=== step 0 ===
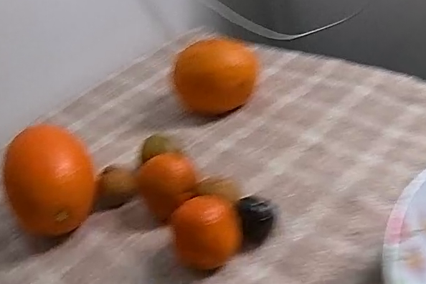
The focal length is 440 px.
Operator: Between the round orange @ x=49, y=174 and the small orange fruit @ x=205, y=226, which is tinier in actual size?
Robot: The small orange fruit.
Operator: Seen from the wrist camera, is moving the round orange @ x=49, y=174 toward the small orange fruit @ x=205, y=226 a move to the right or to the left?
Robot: Right.
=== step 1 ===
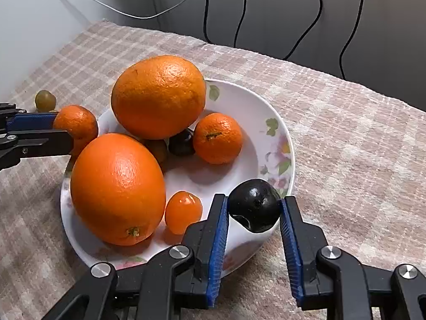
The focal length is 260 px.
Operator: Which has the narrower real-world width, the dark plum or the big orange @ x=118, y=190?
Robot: The dark plum.
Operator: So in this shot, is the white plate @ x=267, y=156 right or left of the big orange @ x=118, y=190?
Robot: Right.
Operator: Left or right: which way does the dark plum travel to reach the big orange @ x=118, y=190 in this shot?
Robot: Left.
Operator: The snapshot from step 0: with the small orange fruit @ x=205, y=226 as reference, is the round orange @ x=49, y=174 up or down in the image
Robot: Up.
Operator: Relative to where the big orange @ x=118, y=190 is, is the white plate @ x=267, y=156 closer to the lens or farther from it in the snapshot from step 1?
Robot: Farther.
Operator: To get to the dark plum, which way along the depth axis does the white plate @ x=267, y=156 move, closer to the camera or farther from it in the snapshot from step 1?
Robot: Closer.
